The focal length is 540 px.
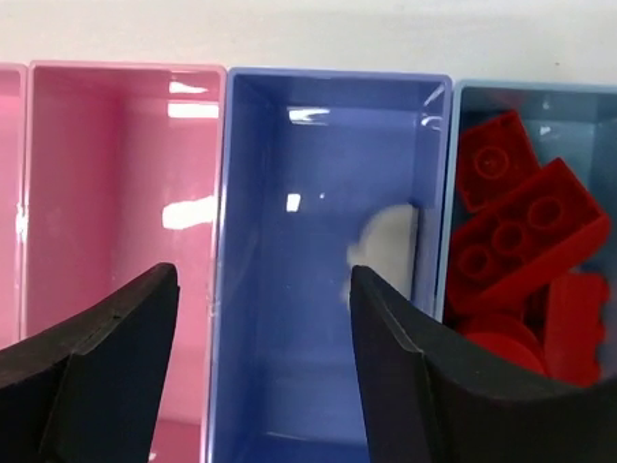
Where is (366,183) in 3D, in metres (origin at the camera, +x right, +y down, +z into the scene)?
(0.026, -0.022, 0.245)

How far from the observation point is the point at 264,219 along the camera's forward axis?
250mm

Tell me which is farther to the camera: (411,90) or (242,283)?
(242,283)

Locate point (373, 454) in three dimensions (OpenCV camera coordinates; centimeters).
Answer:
(1.3, 4.6, 11.3)

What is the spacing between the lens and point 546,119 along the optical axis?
0.228 meters

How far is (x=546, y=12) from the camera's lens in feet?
0.767

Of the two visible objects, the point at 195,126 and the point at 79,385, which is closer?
the point at 79,385

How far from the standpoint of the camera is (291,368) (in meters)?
0.256

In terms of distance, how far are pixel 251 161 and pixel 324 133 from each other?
0.148 ft

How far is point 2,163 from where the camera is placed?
0.261 metres

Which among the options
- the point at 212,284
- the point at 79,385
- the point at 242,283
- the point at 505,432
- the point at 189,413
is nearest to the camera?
the point at 505,432

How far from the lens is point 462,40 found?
0.781 ft

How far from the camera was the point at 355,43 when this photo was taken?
0.242 m

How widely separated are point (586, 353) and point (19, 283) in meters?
0.215

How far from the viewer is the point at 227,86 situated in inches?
7.00

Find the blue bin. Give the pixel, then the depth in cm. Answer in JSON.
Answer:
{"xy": [284, 433], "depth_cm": 26.0}

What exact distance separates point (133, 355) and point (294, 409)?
0.533ft

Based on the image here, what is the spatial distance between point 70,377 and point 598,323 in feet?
0.660

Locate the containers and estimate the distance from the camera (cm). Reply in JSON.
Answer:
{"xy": [122, 159], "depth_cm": 25.4}
